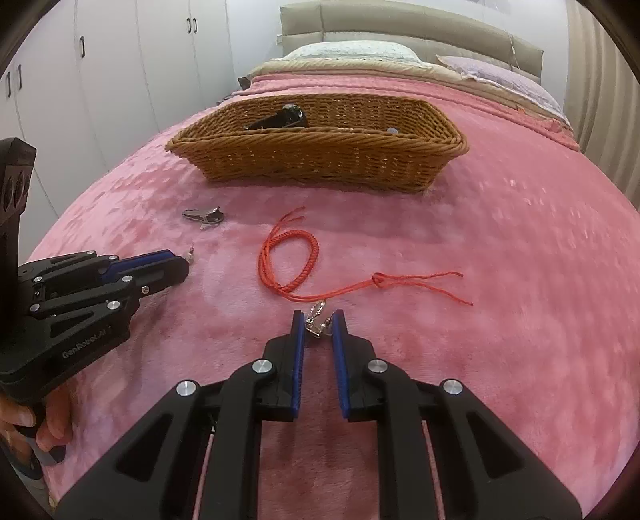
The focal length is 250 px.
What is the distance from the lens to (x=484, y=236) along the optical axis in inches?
6.51

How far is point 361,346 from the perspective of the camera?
0.09m

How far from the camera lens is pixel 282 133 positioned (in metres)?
0.17

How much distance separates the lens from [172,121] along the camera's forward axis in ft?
3.71

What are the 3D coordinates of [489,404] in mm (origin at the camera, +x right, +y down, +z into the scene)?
(84, 71, 84)

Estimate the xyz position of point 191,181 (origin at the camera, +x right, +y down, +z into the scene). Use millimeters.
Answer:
(-152, -93, 253)

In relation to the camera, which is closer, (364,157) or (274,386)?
(274,386)

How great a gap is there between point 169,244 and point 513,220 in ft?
1.02

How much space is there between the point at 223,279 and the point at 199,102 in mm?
1769

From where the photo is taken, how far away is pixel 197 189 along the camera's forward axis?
0.773 feet

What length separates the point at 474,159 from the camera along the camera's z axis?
27.5cm

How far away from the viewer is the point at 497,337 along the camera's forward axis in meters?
0.11

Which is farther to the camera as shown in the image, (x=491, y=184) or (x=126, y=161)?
(x=126, y=161)

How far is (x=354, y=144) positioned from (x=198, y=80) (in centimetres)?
176.7

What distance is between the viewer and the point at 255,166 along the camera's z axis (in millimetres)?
217

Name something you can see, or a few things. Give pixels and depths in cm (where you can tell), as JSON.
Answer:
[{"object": "red cord bracelet", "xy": [287, 260]}, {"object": "wicker basket", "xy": [321, 157], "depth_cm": 19.1}]

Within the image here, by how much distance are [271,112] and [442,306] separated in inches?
13.16
